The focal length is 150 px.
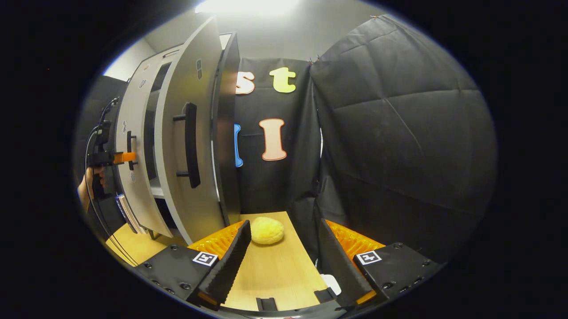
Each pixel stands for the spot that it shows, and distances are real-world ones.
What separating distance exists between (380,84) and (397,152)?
11.81 inches

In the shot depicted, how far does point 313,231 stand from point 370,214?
1.972 ft

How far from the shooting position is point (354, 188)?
0.651 meters

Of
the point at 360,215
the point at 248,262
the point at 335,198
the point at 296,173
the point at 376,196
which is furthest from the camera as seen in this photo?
the point at 296,173

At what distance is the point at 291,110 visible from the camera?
0.975 metres

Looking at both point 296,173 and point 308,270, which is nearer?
point 308,270

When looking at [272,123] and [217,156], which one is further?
[272,123]

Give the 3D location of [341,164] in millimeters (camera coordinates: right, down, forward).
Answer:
(317, 9, 753)

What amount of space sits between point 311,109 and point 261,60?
0.664 meters

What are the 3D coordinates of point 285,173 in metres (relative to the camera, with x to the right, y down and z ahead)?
(0.008, 0.087, 1.021)

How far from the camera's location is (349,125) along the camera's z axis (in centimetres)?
61.8

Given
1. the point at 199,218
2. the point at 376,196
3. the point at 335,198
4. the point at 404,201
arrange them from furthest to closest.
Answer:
the point at 335,198
the point at 376,196
the point at 404,201
the point at 199,218

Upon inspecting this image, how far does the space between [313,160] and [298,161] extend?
0.103 metres

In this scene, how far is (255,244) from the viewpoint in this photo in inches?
22.11

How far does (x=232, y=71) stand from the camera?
482mm

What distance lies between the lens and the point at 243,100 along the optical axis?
0.894m

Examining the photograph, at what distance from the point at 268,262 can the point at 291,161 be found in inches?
29.63

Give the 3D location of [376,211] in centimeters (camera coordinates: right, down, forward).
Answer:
(39.4, 23.7, 49.4)

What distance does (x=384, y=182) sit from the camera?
45.0cm

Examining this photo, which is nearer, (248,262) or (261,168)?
(248,262)

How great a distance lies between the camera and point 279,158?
39.28 inches

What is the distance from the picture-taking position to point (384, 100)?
385 mm

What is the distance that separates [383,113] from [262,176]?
2.741ft
